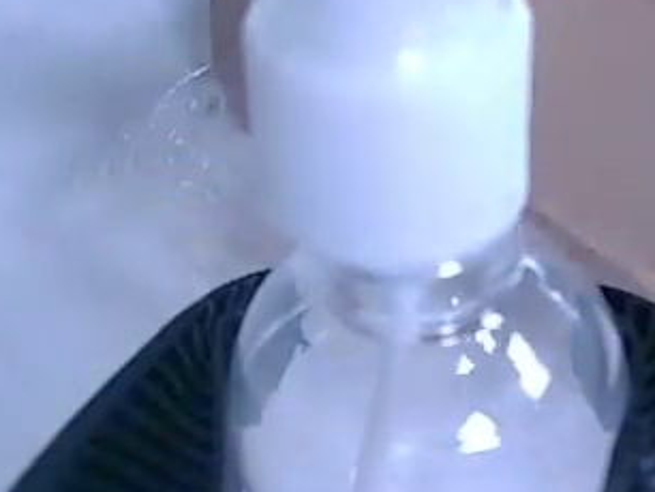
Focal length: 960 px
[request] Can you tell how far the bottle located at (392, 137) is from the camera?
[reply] ~8.3 centimetres
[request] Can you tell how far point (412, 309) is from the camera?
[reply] ~10.0 centimetres
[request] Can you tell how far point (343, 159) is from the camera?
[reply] ~8.5 centimetres
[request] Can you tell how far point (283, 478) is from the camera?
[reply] ~10.7 centimetres
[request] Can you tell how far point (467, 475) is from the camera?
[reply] ~10.5 centimetres
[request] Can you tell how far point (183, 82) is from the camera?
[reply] ~26.2 centimetres
